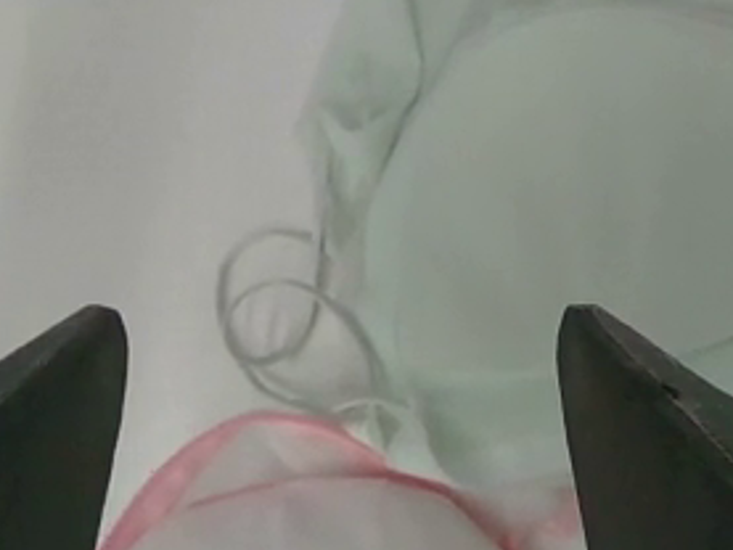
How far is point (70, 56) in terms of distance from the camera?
18.53 inches

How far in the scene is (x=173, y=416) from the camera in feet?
1.356

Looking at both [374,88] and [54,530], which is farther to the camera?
[374,88]

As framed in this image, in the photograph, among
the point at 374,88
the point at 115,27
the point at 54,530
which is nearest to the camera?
the point at 54,530

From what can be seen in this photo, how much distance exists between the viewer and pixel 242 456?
0.343 meters

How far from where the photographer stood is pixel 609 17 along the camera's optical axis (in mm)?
318

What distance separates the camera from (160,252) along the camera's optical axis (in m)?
0.429

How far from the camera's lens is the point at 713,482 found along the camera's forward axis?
8.9 cm

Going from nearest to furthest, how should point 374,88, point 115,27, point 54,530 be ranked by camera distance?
1. point 54,530
2. point 374,88
3. point 115,27

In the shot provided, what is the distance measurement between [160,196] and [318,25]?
0.098m

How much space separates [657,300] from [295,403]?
0.145 meters

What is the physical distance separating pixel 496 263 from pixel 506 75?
0.062m

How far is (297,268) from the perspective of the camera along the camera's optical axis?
1.298ft

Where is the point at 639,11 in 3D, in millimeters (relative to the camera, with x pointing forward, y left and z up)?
(315, -84, 82)

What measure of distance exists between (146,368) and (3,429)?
0.330 m

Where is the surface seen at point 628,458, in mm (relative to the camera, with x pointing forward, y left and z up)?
(116, -29, -20)

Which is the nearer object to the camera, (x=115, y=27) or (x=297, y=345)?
(x=297, y=345)

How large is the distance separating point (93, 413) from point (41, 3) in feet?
1.317

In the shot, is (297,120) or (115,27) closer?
(297,120)

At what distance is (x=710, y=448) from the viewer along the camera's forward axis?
94 mm

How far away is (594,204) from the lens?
308 mm

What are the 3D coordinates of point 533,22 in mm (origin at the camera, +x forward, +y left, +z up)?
(331, -54, 82)

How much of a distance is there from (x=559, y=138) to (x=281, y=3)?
0.154 m
